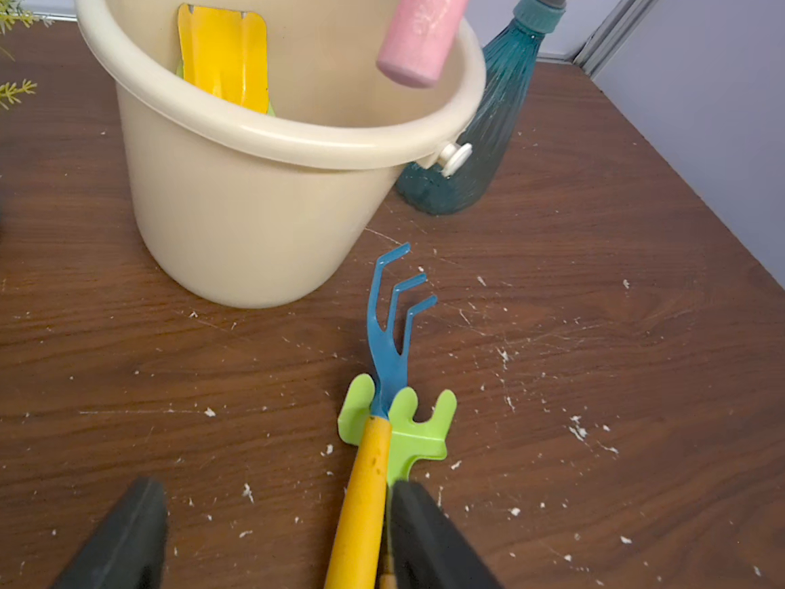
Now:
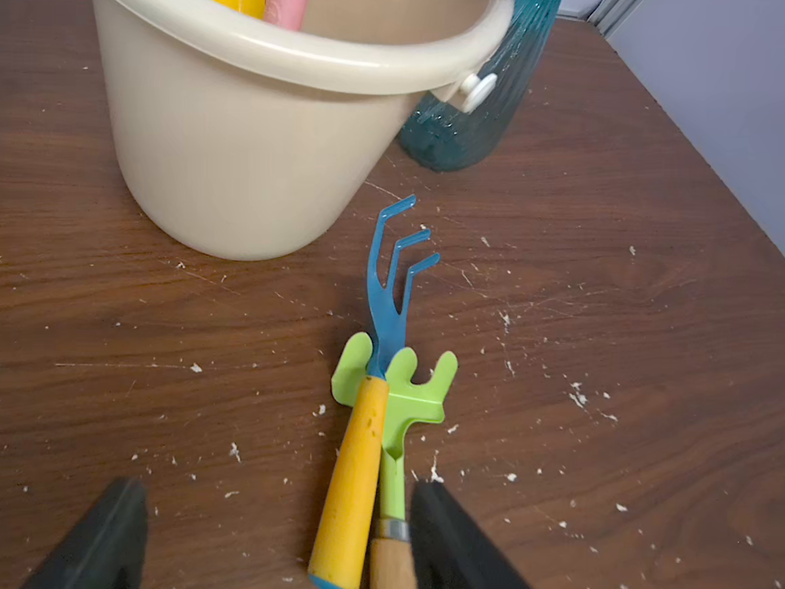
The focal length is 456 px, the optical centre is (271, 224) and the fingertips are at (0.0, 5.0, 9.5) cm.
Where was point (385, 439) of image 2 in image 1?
[390, 476]
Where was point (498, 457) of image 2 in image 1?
[501, 491]
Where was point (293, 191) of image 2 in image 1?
[295, 247]
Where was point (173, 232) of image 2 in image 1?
[187, 284]
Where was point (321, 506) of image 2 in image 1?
[331, 543]
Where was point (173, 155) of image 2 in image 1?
[185, 217]
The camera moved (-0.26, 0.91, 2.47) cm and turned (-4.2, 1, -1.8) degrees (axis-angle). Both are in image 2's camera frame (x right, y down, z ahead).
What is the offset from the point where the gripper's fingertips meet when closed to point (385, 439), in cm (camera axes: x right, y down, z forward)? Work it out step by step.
Same point in image 1: (390, 476)
Lens distortion: small, but non-square pixels can throw off triangulation
Depth by eye ≈ 27.0 cm
Right of the camera ≈ 6.8 cm
Down from the camera ≈ 11.8 cm
Offset = (right, down, depth) - fingertips = (6.8, 11.8, 27.0) - (0.0, 5.0, 9.5) = (6.8, 6.8, 17.5) cm
If I closed now, would that point be between the fingertips? no
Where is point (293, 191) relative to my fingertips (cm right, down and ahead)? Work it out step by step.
Same point in image 1: (295, 247)
Lens distortion: small, but non-square pixels can throw off triangulation
Depth by eye ≈ 23.8 cm
Right of the camera = (x - centre x) * depth / focal length = (293 - 271) * 23.8 / 456 = 1.1 cm
Down from the camera = (y - centre y) * depth / focal length = (191 - 224) * 23.8 / 456 = -1.7 cm
Offset = (right, down, depth) - fingertips = (1.1, -1.7, 23.8) - (0.0, 5.0, 9.5) = (1.1, -6.7, 14.3) cm
If I closed now, would that point be between the fingertips? no
